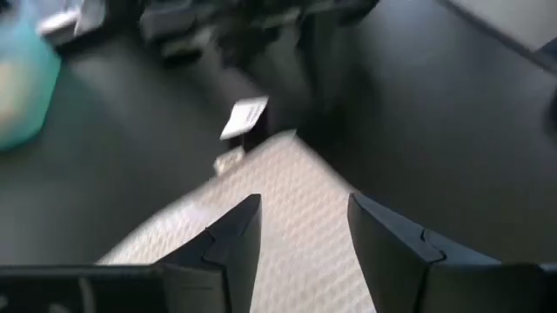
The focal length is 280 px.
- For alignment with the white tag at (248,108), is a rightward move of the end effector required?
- no
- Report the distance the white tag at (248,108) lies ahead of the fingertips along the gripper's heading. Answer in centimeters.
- Approx. 18.0 cm.
